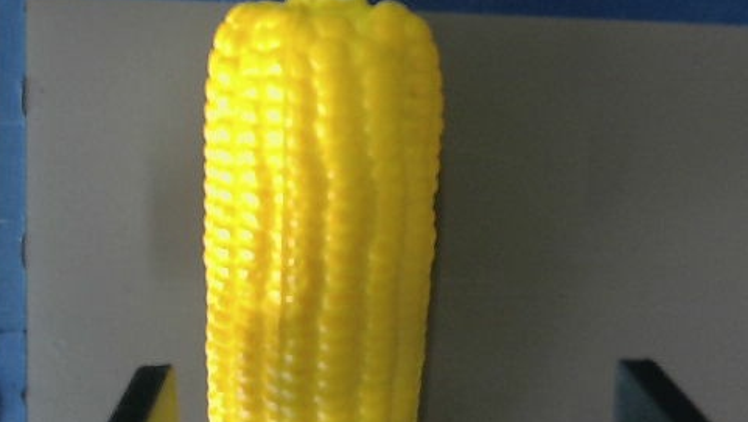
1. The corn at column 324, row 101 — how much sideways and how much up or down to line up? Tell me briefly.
You'd go 14mm to the left and 64mm up.
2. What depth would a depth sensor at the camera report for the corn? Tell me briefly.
136mm or so.
